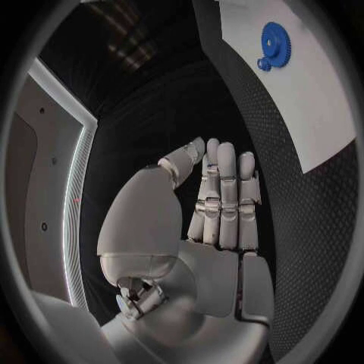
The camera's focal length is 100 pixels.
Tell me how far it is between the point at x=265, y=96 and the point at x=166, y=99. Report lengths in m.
roughly 0.955m
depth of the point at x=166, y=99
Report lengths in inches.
roughly 34.6in
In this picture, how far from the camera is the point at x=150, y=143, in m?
roughly 0.799m
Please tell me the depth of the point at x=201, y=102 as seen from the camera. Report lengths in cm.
roughly 75.6cm
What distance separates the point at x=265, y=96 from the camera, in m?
roughly 0.147m
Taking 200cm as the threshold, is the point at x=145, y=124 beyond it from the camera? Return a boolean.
false
